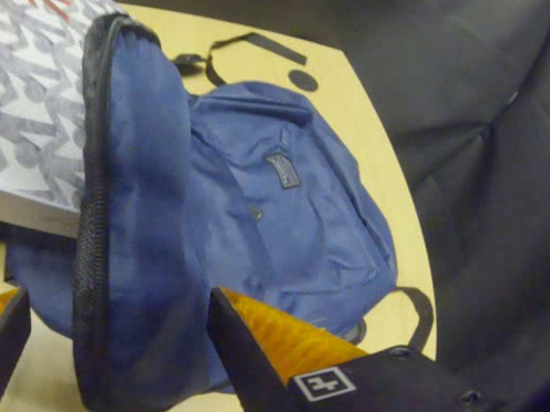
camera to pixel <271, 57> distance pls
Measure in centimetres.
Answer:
62.4 cm
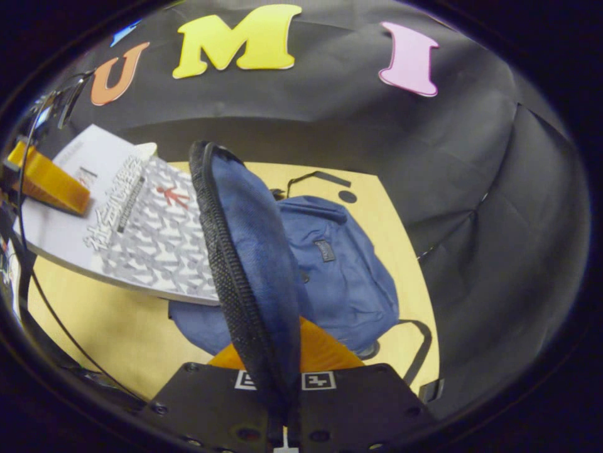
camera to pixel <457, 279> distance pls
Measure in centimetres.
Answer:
63.1 cm
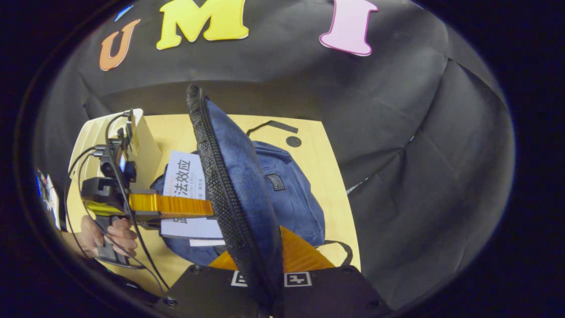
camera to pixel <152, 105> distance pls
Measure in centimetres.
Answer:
56.5 cm
